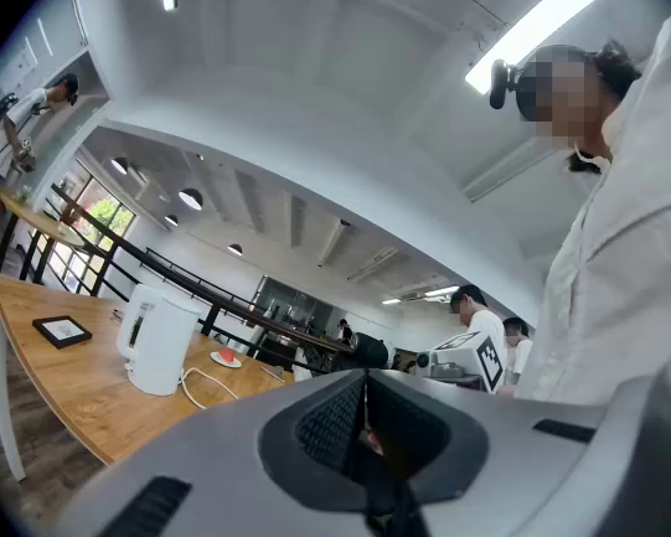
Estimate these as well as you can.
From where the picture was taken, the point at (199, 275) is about 18.5 ft away.
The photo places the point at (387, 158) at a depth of 6.6 ft.
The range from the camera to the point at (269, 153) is 5.5 ft.
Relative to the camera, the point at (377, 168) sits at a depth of 6.4 ft.
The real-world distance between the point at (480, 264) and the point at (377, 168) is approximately 5.7 ft.
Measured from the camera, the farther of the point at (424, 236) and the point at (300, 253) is the point at (300, 253).
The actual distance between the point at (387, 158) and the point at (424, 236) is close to 3.4 ft.
